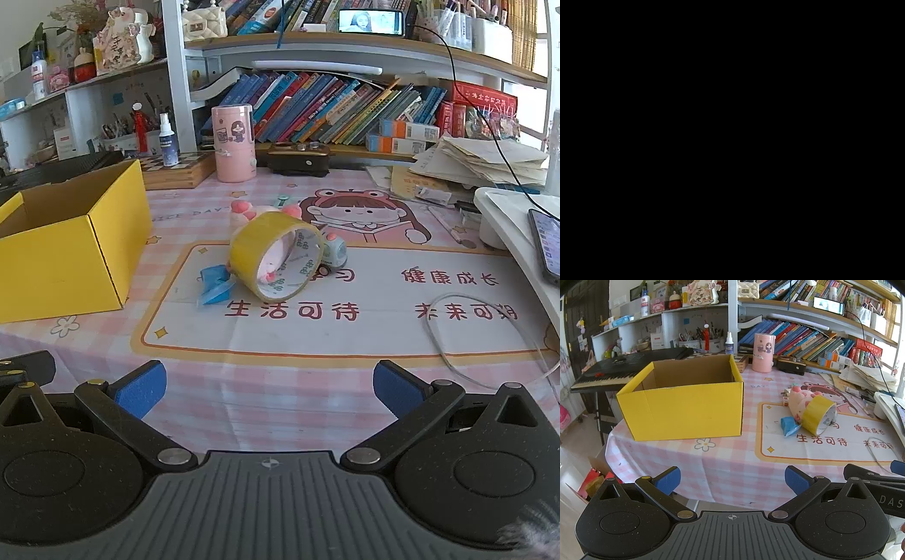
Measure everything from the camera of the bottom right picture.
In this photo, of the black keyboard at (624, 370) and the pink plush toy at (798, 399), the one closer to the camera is the pink plush toy.
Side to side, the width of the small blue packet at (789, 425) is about 36 millimetres.
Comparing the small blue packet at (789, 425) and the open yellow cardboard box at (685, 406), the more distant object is the small blue packet.
